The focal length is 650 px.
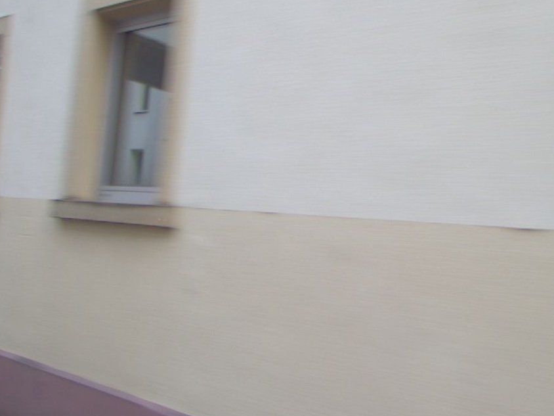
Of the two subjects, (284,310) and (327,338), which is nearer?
(327,338)

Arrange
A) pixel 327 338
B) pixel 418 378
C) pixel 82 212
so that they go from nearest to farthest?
1. pixel 418 378
2. pixel 327 338
3. pixel 82 212

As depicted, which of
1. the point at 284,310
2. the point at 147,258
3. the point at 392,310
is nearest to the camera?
the point at 392,310

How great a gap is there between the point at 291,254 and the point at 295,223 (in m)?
0.18

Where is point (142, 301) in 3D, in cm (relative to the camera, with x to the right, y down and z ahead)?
(-94, 65, 472)

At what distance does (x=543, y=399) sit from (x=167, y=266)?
2.75 m

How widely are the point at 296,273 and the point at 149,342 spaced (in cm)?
141

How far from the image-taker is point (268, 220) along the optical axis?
13.0ft

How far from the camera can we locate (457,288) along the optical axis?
301 cm

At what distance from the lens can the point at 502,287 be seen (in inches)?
112

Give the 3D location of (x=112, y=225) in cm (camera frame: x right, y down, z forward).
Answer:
(-120, 14, 506)

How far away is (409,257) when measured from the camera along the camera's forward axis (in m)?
3.21

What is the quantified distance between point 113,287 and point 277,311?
166 cm

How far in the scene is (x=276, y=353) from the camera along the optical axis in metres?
3.75

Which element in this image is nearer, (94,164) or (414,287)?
(414,287)

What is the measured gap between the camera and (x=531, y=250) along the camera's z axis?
2770 millimetres

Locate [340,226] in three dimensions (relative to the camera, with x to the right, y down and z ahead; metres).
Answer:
(0.35, 0.10, 3.56)

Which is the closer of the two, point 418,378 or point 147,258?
point 418,378

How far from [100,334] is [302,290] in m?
2.03

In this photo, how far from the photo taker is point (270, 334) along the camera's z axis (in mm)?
3789

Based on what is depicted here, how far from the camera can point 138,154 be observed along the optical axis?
235 inches

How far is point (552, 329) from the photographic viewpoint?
2654 mm

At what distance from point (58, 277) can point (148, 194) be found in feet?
3.65
